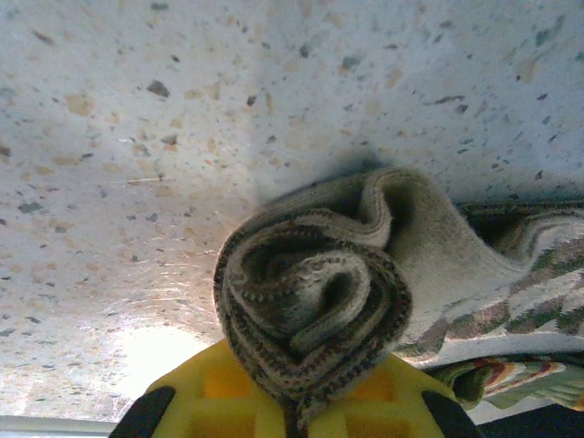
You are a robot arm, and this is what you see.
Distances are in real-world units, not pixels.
Operator: How long would a straight line from pixel 100,258 to pixel 443,276 be?
Robot: 7.7cm
Operator: Compare the depth of pixel 443,276 and pixel 302,118. Which is farther?
Robot: pixel 443,276
Operator: Estimate how far pixel 101,250 lies from pixel 309,204 in the physical scene.
Robot: 4.6cm
